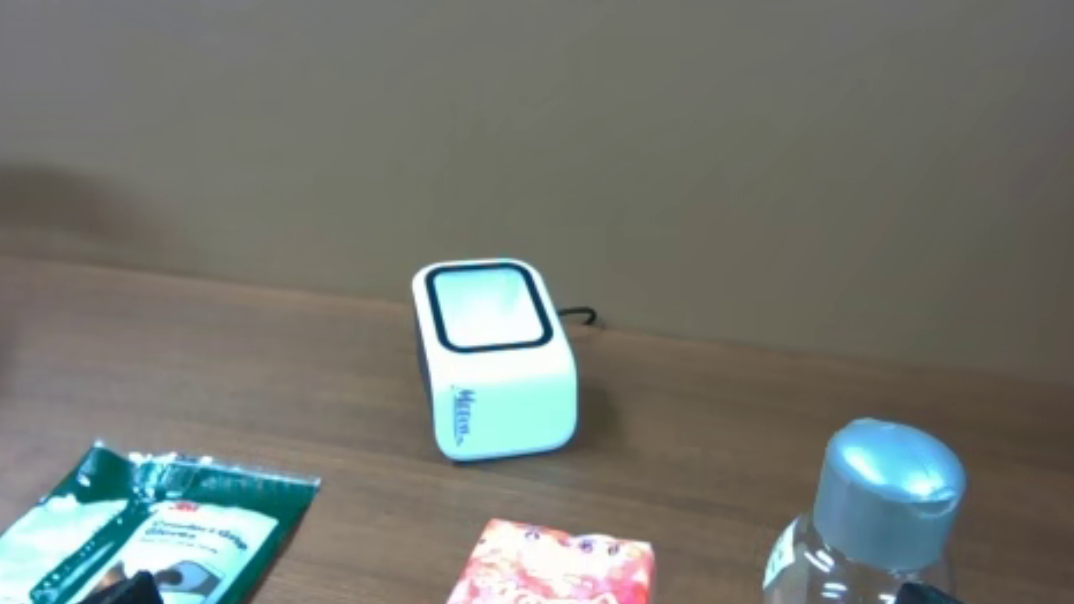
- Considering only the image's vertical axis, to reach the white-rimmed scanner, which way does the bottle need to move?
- up
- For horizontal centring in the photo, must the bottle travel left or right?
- left
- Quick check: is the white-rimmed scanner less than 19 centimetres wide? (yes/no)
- yes
